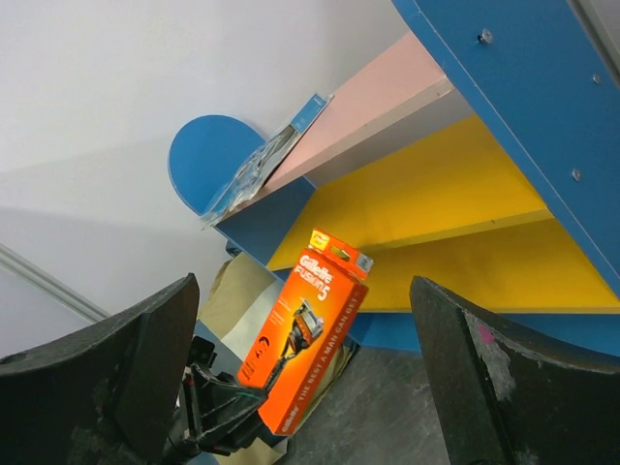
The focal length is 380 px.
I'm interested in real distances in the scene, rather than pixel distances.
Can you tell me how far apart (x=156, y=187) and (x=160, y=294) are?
763mm

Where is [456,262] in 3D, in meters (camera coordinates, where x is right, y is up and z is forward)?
(0.206, -0.040, 0.524)

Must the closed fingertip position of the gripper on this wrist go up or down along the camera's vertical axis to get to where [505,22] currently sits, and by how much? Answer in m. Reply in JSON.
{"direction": "up", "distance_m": 0.170}

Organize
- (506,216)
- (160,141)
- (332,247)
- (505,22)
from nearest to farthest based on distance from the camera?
(505,22) → (506,216) → (332,247) → (160,141)

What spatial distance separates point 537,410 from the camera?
68mm

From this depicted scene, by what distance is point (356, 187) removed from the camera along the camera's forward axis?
608 mm

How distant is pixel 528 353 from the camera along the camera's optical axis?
7.4 cm

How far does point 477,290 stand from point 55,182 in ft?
2.87

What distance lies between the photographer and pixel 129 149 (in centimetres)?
78.2

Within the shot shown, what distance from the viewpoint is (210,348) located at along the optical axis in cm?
52.6

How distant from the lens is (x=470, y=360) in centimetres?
9.6

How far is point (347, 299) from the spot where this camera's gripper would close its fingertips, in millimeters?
232

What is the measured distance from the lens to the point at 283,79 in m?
0.69

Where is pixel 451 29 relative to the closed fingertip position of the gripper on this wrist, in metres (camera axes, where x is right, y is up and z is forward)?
(0.090, 0.146, 0.082)

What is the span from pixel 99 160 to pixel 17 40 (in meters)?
0.24

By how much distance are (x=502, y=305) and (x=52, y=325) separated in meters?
1.04

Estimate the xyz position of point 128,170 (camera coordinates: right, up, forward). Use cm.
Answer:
(-38.5, 13.6, 80.6)

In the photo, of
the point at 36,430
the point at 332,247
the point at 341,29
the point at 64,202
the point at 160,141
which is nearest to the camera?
the point at 36,430

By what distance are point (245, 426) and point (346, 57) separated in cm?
58.8

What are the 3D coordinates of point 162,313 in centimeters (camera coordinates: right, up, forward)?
(-4.4, -2.4, 11.3)

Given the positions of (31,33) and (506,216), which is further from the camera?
(31,33)

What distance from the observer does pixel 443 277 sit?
523mm

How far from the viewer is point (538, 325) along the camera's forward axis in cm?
51.6

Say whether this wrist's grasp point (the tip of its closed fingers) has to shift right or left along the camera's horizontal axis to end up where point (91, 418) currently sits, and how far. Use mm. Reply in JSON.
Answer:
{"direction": "left", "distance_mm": 43}

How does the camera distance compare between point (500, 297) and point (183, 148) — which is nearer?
point (500, 297)

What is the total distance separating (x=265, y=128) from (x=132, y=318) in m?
0.67

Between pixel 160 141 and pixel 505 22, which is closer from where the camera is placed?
pixel 505 22
